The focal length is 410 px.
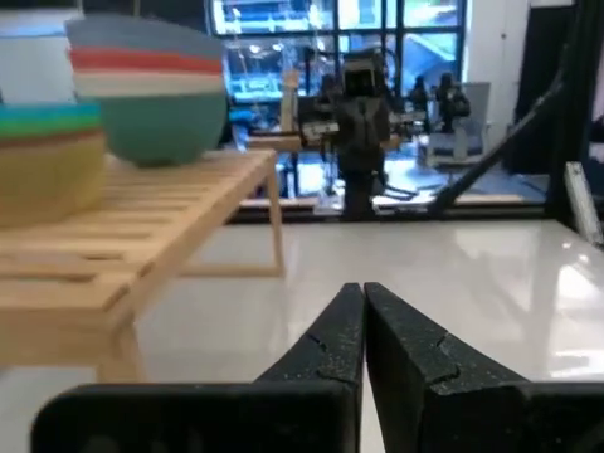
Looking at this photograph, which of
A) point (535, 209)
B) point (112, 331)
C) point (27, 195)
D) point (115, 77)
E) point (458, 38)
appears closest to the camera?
point (112, 331)

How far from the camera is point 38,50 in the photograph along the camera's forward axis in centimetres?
313.6

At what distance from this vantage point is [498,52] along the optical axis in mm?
3546

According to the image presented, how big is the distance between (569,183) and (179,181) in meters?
0.661

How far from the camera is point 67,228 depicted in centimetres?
25.8

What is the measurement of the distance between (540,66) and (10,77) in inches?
159.56

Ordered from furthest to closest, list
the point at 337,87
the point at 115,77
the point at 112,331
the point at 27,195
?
the point at 337,87
the point at 115,77
the point at 27,195
the point at 112,331

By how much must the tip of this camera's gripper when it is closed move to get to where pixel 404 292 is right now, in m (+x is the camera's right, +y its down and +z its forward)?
(0.115, 0.064, 0.401)

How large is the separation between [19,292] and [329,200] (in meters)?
0.689

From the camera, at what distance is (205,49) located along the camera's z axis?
0.397 m

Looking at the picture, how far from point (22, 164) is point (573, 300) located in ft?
1.832

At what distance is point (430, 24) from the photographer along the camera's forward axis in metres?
3.528

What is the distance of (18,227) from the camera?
268 mm

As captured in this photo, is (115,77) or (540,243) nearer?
(115,77)

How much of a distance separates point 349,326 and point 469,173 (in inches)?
29.27

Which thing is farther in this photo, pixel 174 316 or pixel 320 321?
pixel 174 316

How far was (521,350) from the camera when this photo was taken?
38.6 centimetres

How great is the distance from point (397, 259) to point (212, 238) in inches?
12.99

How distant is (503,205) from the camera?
0.778 metres

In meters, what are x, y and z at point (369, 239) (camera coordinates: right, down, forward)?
(0.118, 0.023, 0.701)

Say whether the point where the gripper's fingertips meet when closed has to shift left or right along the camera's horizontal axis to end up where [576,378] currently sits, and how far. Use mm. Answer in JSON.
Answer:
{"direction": "right", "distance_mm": 228}

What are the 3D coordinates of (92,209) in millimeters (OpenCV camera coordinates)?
(-149, -12, 297)

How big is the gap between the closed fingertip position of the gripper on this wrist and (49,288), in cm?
14.2

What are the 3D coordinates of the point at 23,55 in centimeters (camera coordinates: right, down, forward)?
(-208.1, -127.7, 314.2)

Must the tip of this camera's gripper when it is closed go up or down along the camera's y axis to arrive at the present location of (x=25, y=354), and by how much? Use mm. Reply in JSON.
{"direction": "down", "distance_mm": 33}

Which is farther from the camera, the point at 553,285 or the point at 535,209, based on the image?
the point at 535,209

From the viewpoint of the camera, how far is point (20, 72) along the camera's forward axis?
10.428 ft
